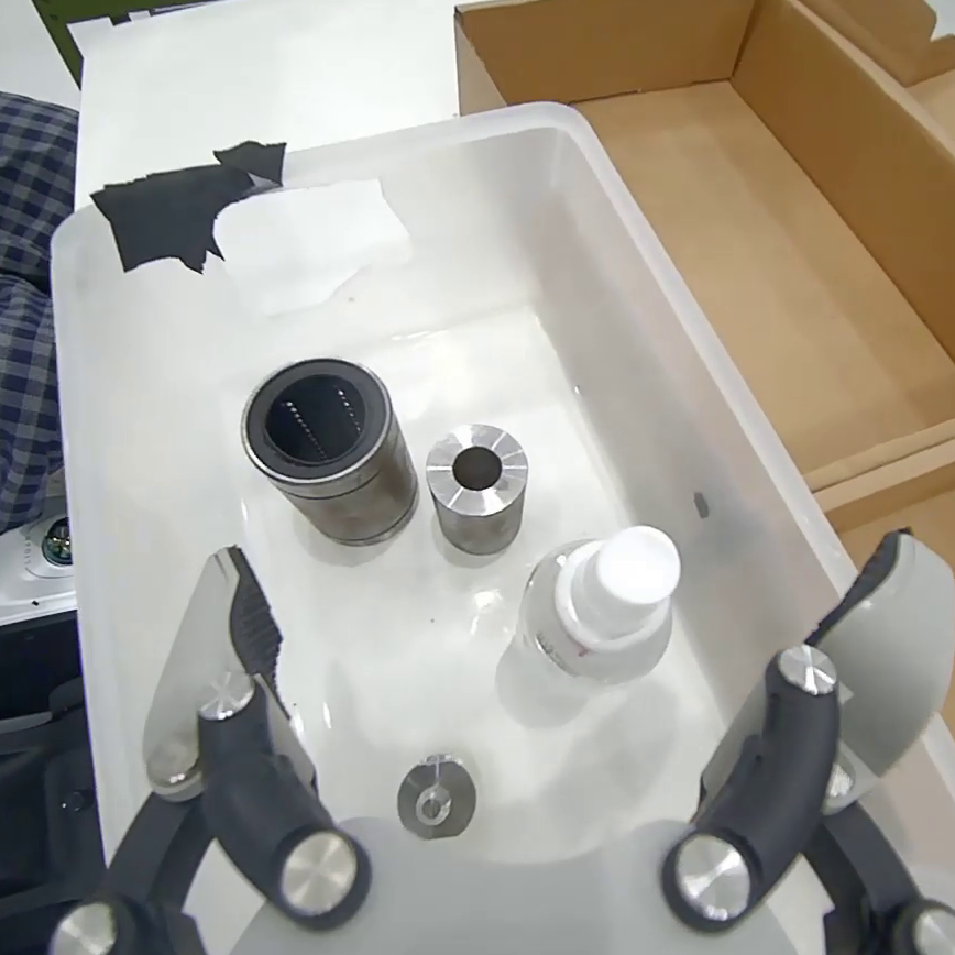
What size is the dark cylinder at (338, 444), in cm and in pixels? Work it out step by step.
True span: about 7.6 cm
Opposite edges: (271, 376), (409, 516)
Span in the image = sqrt((409 - 271)^2 + (516 - 376)^2) = 197 px
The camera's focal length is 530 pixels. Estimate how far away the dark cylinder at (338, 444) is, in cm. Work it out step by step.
Distance = focal length * true span / span in the image = 530 * 7.6 / 197 = 20.4 cm
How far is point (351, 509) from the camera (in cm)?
19.9
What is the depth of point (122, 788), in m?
0.122
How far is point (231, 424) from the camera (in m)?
0.250
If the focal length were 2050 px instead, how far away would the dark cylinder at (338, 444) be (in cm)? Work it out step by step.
Distance = focal length * true span / span in the image = 2050 * 7.6 / 197 = 79.1 cm
